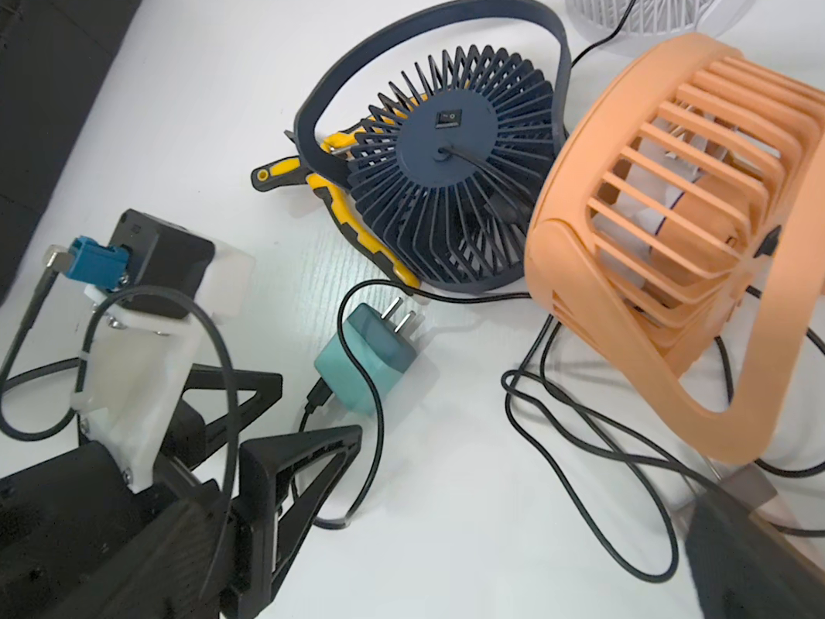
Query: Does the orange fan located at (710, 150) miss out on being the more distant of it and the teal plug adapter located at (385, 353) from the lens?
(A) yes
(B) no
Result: (A)
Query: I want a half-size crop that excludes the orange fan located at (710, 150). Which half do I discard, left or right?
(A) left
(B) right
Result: (B)
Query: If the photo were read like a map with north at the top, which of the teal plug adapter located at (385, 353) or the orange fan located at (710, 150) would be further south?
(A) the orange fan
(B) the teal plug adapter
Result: (B)
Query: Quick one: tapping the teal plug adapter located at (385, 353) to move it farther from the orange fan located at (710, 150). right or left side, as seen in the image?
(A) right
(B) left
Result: (A)
